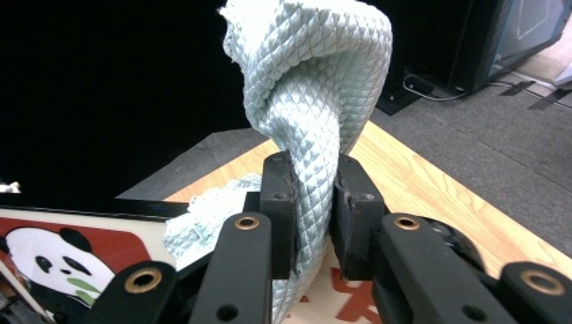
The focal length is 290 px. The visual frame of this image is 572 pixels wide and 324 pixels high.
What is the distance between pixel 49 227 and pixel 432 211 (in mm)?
421

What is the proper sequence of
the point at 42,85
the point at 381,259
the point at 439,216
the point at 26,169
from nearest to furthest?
the point at 381,259, the point at 439,216, the point at 42,85, the point at 26,169

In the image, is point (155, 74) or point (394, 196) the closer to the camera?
point (394, 196)

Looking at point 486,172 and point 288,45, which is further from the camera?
point 486,172

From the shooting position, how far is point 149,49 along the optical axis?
1026mm

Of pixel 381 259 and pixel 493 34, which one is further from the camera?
pixel 493 34

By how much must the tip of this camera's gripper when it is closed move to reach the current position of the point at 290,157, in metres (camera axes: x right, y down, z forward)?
(-0.007, -0.008, -0.022)

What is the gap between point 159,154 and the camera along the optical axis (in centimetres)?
130.1

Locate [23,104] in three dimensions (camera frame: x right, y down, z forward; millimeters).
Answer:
(-848, -185, 944)

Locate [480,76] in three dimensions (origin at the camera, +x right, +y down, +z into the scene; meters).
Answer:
(0.886, -0.386, 1.318)

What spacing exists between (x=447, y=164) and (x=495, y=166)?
0.174 m

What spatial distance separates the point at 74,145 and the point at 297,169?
4.207 feet

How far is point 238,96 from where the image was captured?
4.330ft

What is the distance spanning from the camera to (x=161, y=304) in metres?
0.050

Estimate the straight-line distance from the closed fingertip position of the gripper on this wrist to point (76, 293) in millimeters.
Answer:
184

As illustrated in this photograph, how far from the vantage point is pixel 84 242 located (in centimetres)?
15.9

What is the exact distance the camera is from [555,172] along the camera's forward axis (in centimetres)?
109.2

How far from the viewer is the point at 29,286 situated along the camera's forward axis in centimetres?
20.1

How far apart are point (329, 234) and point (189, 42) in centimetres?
114.9

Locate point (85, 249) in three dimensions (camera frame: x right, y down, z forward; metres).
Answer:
(-0.111, 0.049, 0.162)

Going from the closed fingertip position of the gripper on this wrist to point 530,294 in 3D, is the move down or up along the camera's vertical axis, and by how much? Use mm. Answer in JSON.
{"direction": "down", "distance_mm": 17}

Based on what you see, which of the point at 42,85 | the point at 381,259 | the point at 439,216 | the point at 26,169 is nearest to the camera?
the point at 381,259

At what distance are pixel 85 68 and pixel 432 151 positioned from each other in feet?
4.504

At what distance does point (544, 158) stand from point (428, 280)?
4.805ft

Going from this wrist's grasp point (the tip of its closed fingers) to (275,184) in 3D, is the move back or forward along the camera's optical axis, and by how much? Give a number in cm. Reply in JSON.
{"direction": "back", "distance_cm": 3.2}

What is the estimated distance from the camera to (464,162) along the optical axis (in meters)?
1.206

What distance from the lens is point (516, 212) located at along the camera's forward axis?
102.8 cm
